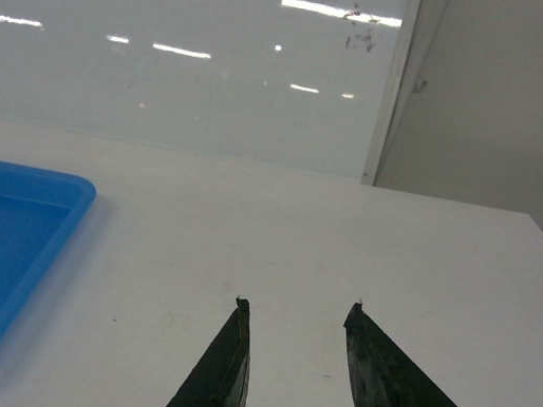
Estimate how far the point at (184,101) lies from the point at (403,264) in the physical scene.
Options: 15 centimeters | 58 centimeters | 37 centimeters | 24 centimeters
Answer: 37 centimeters
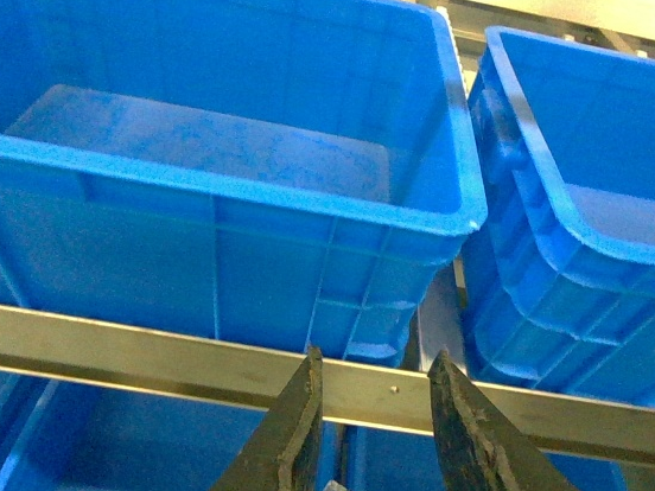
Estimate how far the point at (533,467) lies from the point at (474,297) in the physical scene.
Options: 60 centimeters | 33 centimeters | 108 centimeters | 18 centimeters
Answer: 33 centimeters
